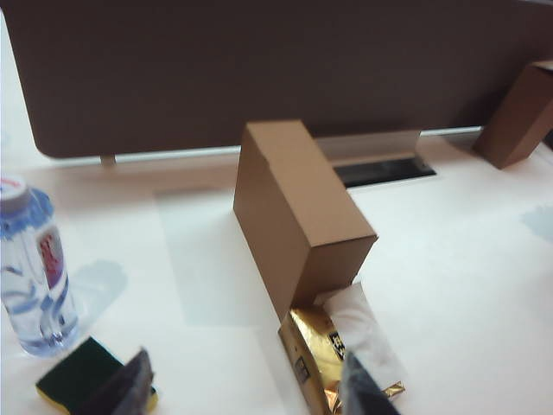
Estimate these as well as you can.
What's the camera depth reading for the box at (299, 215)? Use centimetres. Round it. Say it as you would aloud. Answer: Forty-five centimetres
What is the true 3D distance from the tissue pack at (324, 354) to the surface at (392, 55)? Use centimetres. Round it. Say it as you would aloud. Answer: Fifty-eight centimetres
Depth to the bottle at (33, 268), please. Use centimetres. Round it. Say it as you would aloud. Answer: Thirty-five centimetres
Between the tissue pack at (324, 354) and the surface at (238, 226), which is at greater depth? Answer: The surface at (238, 226)
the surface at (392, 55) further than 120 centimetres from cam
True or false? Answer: False
